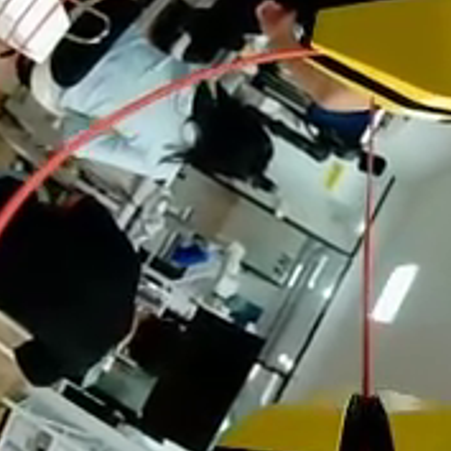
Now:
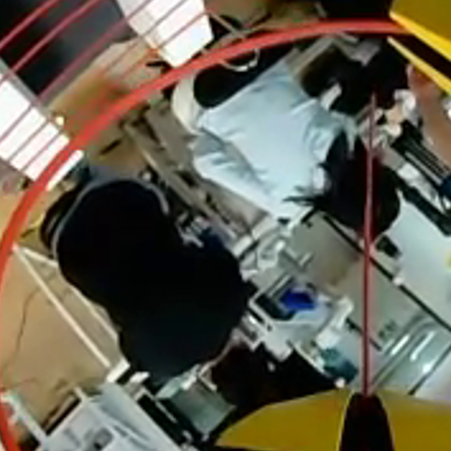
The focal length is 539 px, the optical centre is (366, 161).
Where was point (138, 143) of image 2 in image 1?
[5, 136]
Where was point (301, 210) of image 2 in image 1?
[176, 166]
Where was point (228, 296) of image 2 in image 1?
[127, 273]
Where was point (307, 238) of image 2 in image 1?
[184, 191]
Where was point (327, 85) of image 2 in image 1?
[175, 36]
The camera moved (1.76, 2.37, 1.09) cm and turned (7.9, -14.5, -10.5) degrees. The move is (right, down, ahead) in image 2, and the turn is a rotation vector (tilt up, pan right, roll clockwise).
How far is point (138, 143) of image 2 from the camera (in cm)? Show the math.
In image 1: (5, 136)
Lens distortion: too large to triangulate
Depth ≈ 223.6 cm
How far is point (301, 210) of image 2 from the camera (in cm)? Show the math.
In image 1: (176, 166)
Lens distortion: too large to triangulate
Depth ≈ 156.5 cm
